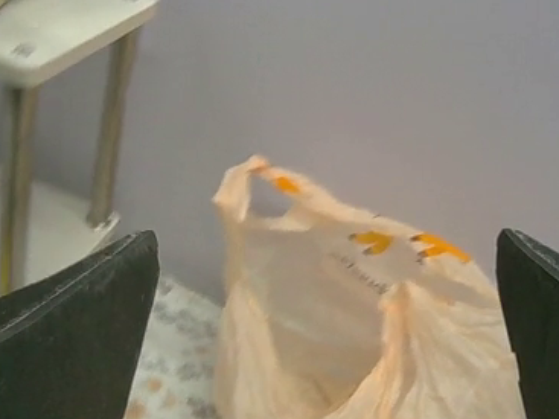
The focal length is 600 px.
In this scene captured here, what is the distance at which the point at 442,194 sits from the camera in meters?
0.611

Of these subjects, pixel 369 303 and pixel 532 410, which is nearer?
pixel 532 410

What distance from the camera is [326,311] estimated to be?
0.671 meters

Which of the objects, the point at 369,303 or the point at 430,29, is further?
the point at 369,303

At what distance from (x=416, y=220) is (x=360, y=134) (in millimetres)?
112

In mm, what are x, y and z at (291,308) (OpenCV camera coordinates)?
(14, 108, 667)

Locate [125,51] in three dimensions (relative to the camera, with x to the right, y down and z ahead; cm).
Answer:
(-14.8, -15.4, 58.4)

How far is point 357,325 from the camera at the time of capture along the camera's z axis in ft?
2.196

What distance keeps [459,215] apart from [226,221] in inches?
9.65

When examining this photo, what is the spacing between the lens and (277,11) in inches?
22.89

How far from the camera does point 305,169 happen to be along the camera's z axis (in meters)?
0.658

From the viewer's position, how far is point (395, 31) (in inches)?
21.58

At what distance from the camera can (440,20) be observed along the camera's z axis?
1.731 ft

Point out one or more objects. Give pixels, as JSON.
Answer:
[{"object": "bag", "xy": [361, 381]}]

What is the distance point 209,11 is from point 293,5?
92 mm

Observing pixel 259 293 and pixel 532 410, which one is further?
pixel 259 293

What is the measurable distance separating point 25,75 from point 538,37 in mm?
415

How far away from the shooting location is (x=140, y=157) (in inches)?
28.82
